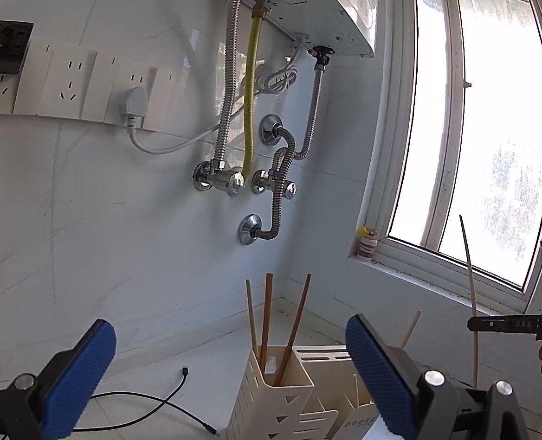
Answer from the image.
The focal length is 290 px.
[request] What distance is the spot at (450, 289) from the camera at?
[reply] ~59.5 centimeters
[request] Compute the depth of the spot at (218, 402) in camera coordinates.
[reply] ~39.9 centimeters
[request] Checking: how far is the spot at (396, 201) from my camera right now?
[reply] ~70.5 centimeters
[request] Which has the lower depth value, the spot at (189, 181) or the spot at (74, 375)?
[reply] the spot at (74, 375)
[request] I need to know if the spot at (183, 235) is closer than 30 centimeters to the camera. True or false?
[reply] false
